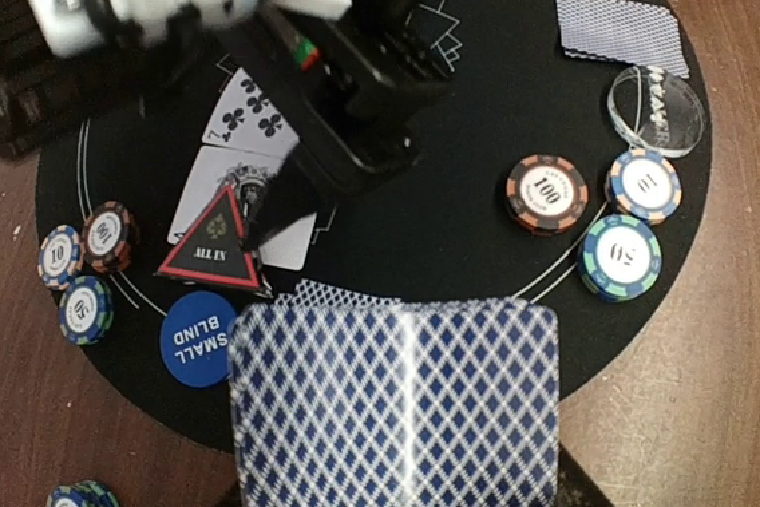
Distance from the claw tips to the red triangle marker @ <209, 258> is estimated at 15.7 cm.
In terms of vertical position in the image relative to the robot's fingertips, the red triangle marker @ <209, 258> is further up.
